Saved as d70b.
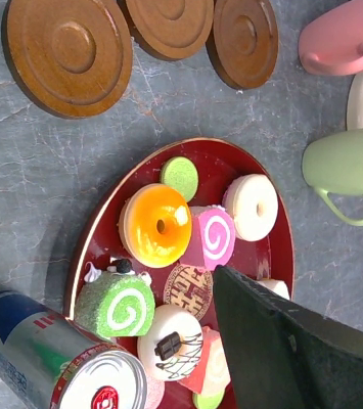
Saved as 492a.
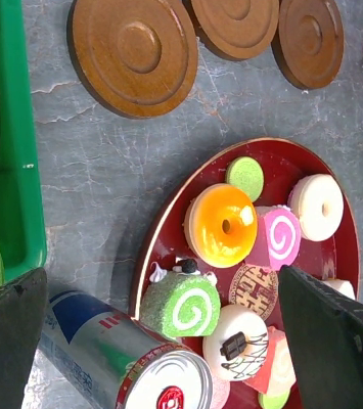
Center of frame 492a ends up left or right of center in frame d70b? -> left
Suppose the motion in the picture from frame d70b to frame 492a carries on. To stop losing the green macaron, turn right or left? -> right
